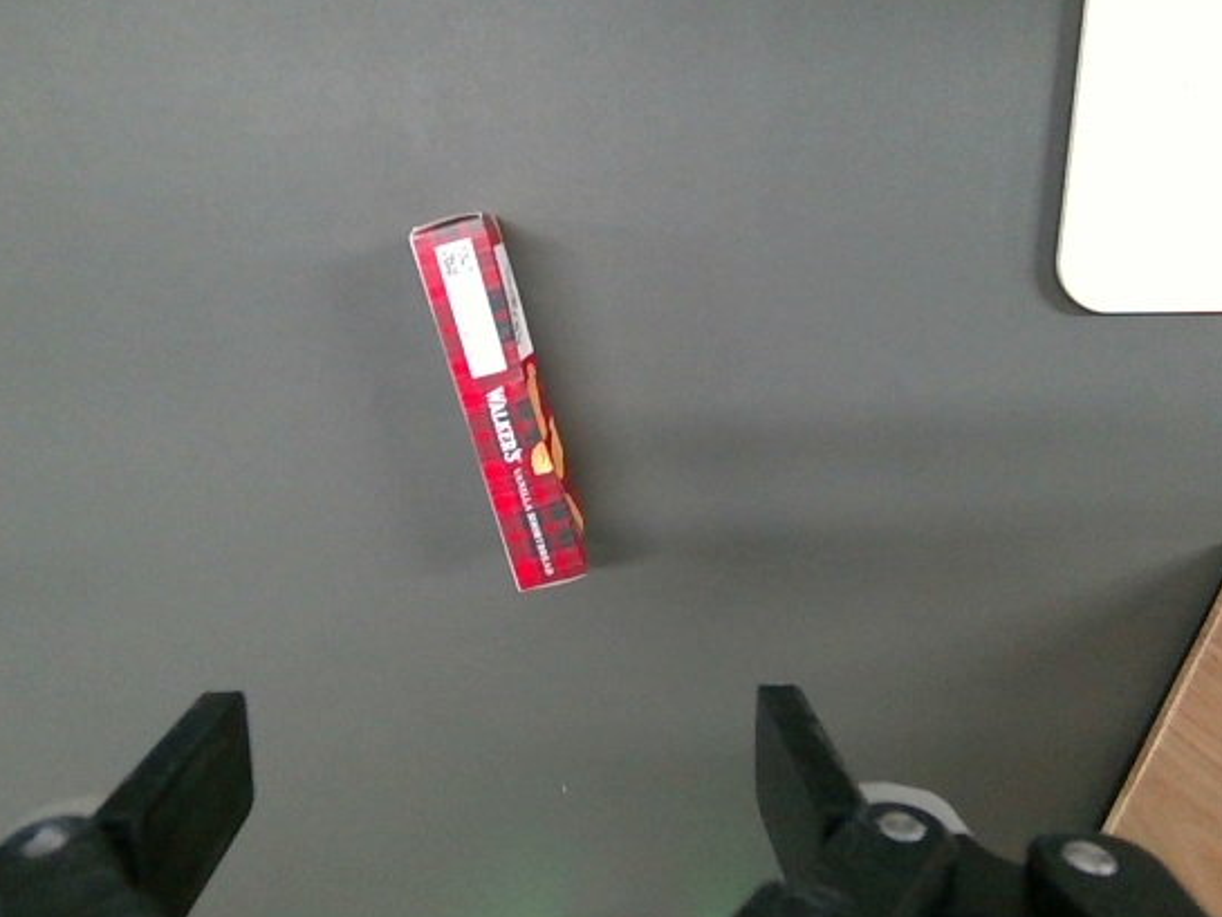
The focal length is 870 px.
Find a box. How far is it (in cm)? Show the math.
Pixel: (460, 256)
Endpoints: (450, 219), (555, 583)
Size in pixels = √((555 - 450)² + (583 - 219)²) = 379 px
Physical size ≈ 21.6 cm
Distance from the camera = focal length · physical size / size in pixels = 870 · 21.6 / 379 = 49.6 cm
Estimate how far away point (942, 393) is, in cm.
56.8
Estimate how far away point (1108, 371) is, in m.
0.559
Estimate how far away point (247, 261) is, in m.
0.567
